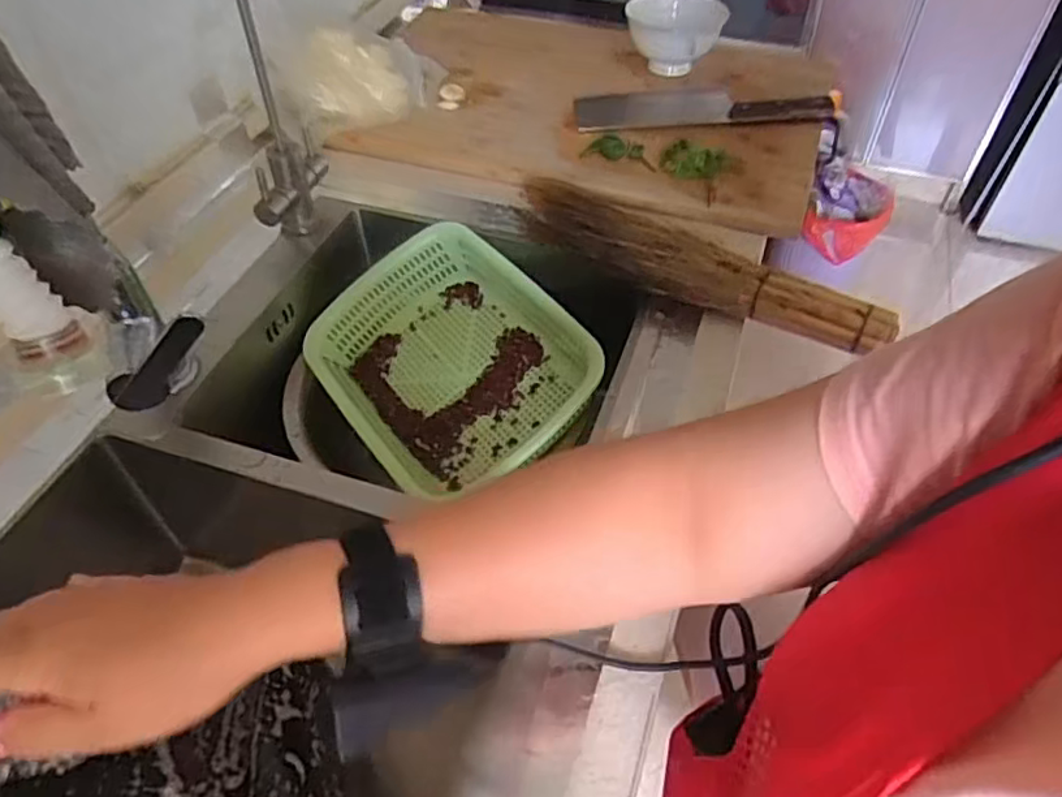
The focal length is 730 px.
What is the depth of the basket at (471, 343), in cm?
71.9
